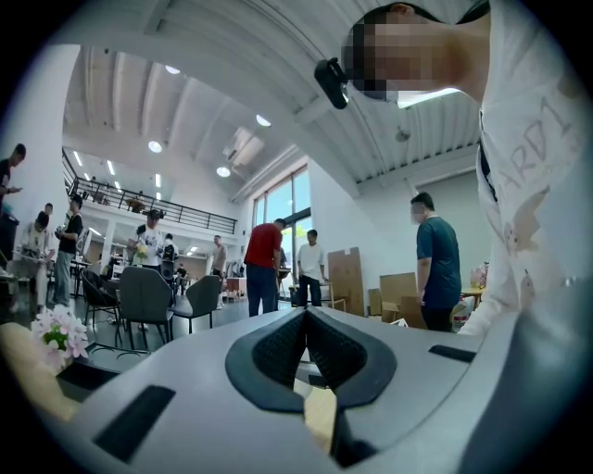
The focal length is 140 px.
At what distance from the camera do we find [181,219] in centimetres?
447.2

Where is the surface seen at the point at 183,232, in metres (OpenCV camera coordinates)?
(-4.403, -0.142, 4.451)

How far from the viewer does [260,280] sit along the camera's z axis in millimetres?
1605

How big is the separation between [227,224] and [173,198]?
2.48m

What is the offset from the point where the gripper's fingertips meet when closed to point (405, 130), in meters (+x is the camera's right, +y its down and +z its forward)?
(1.266, -1.326, 1.082)

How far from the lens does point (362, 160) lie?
7.033 feet

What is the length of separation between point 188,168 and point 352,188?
251.18 inches

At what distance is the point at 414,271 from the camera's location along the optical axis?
6.484ft

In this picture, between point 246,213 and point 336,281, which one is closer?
point 336,281

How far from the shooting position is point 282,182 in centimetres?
491.1

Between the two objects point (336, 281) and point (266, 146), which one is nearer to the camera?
point (336, 281)

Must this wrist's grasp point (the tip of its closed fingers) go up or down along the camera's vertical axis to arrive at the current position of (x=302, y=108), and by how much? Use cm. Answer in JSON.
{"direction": "up", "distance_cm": 156.4}

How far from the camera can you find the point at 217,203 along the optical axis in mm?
5534

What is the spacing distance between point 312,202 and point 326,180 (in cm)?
67.1

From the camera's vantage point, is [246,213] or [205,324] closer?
[205,324]

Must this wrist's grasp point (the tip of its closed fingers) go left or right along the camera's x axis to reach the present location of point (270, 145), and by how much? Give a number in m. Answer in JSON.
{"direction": "left", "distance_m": 1.036}

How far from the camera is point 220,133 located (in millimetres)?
3916

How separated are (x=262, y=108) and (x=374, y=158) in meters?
1.96

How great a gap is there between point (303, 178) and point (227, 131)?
127.26 inches

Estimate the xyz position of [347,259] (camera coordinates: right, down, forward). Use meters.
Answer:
(0.890, 0.425, 2.460)

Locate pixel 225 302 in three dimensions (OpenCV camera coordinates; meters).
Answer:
(-2.045, 1.833, 3.412)

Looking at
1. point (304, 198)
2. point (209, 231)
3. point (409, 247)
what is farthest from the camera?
point (209, 231)

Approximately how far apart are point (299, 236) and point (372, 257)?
6.698 ft

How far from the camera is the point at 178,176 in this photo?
4383 millimetres

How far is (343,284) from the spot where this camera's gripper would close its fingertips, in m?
2.59

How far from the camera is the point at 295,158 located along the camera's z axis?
4.15m

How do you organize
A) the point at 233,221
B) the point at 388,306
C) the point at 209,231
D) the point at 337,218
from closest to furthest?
the point at 388,306 → the point at 337,218 → the point at 209,231 → the point at 233,221
